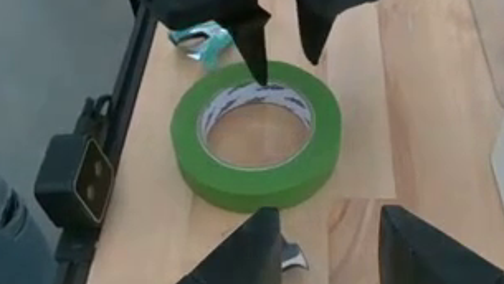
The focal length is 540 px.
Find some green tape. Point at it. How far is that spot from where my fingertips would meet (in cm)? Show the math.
Where the fingertips would meet: pixel (333, 229), depth ≈ 10.9 cm
Green tape: pixel (237, 189), depth ≈ 34.4 cm
Ahead = object depth − fingertip depth = 34.4 − 10.9 = 23.5 cm
Right of the fingertips ≈ -3.9 cm
Down from the fingertips ≈ 1.4 cm
Straight-line distance = √(ahead² + right² + down²) = √(23.5² + (-3.9)² + 1.4²) = 23.9 cm
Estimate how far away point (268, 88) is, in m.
0.41
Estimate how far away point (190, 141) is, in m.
0.37
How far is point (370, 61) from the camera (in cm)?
44.5
